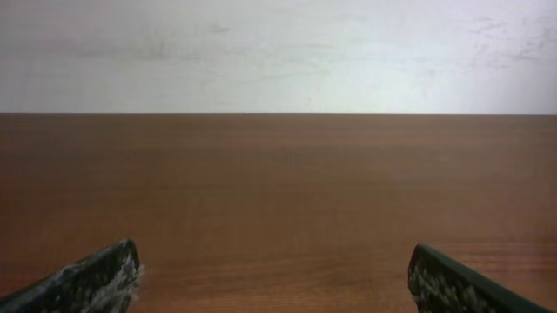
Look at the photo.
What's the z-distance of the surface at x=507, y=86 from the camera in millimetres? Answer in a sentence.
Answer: The range from the camera to the surface at x=507, y=86 is 649 millimetres.
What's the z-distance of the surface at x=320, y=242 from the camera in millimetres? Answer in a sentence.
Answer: The range from the camera to the surface at x=320, y=242 is 321 millimetres.
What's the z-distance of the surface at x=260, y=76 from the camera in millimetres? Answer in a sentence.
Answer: The range from the camera to the surface at x=260, y=76 is 588 millimetres.
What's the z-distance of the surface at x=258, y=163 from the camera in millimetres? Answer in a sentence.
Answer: The range from the camera to the surface at x=258, y=163 is 455 millimetres.
